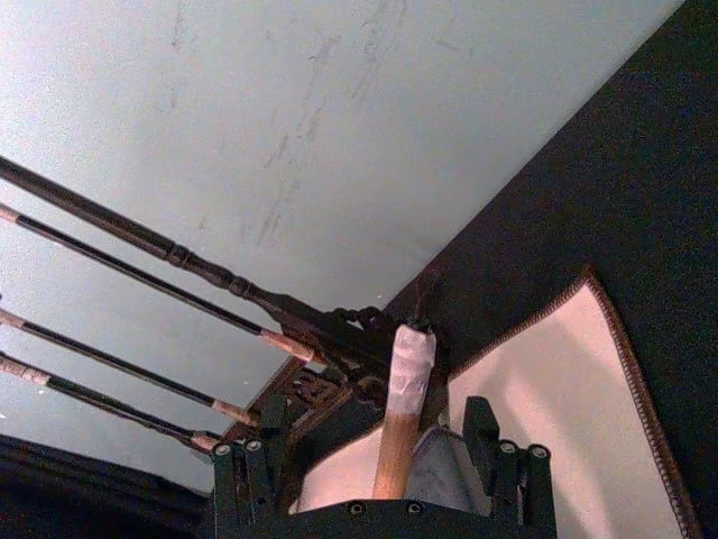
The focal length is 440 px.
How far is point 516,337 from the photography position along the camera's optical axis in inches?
10.76

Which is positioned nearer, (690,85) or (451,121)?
(690,85)

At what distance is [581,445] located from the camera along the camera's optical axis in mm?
199

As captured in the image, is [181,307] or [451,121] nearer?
[451,121]

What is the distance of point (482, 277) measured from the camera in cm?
34.4

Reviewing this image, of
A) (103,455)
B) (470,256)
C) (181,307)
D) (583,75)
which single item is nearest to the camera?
(583,75)

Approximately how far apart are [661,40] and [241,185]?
1.126 feet

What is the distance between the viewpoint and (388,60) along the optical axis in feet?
1.08

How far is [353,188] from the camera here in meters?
0.41

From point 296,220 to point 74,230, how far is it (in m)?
0.26

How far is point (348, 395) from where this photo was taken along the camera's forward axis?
0.34m

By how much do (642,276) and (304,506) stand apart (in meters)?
0.39

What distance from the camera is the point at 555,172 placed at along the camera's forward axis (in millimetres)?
318

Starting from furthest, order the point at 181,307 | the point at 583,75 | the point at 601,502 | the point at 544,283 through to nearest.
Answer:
the point at 181,307 > the point at 583,75 > the point at 544,283 > the point at 601,502

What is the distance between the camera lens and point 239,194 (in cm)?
43.3

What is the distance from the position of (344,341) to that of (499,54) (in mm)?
232

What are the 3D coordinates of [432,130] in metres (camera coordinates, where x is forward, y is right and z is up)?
(0.362, 0.062, 0.114)

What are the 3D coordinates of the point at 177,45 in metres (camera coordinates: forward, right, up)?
(0.340, -0.139, 0.174)

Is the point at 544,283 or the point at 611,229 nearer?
the point at 611,229

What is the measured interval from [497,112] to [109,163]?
1.182ft

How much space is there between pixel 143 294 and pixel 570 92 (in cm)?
51.8

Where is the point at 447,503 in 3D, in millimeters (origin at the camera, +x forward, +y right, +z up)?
(194, 40, -103)

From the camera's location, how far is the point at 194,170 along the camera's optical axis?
0.42 meters
